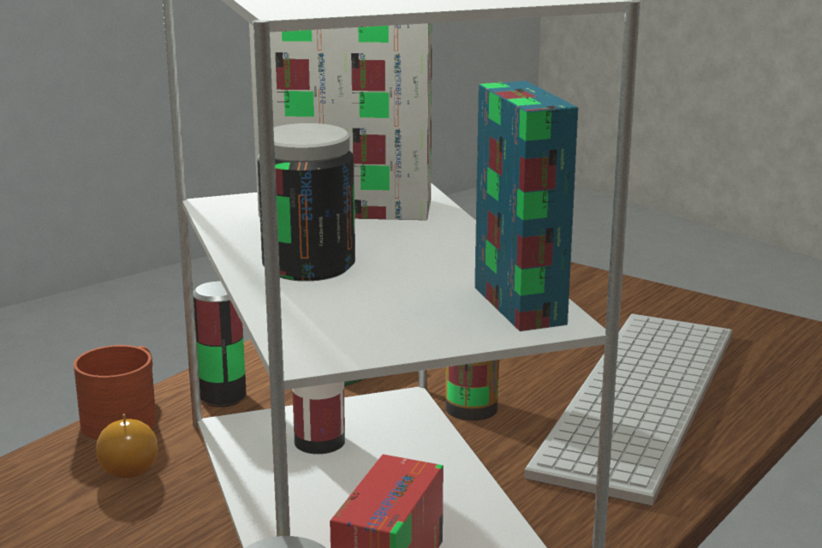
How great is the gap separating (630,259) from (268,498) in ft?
10.404

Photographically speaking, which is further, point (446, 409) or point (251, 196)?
point (446, 409)

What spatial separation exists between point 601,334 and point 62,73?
3.112m

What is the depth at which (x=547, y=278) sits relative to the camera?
0.938 metres

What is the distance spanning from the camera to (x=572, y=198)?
0.921 metres

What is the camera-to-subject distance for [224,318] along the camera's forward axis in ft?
4.434

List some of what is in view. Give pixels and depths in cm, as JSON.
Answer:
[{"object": "mug", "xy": [114, 390], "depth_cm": 129.9}, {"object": "jar", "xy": [313, 201], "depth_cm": 101.6}]

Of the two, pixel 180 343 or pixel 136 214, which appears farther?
pixel 136 214

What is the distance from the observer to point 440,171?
4856 millimetres

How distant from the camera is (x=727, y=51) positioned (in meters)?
4.320

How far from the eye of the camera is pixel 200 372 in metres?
1.382

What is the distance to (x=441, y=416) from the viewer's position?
4.446ft

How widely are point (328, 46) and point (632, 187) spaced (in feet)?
12.408

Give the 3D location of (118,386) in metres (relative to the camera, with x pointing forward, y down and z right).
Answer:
(1.298, 0.118, -0.306)

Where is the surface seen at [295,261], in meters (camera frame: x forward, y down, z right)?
(1.034, -0.010, -0.096)

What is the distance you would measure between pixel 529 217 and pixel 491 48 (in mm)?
4027

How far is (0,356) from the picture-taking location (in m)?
3.492

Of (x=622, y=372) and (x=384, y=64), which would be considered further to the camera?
(x=622, y=372)
